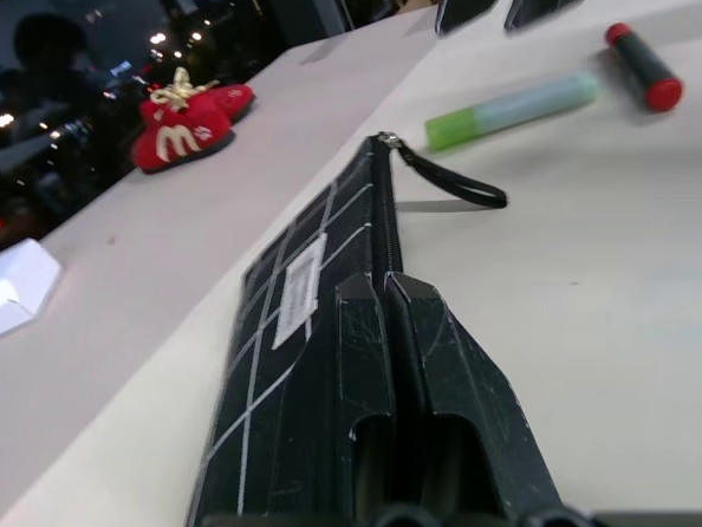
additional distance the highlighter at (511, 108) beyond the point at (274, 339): 13.3 cm
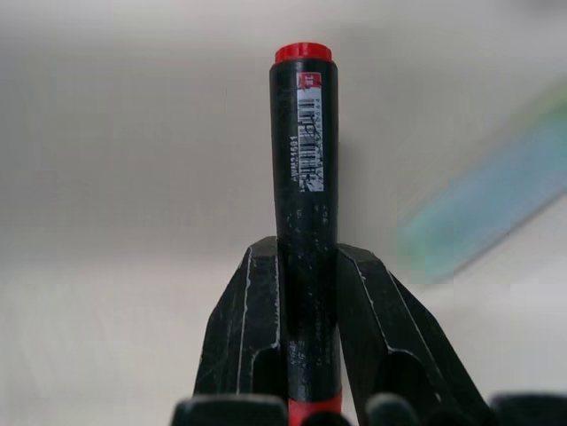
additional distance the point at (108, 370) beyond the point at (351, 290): 4.1 cm
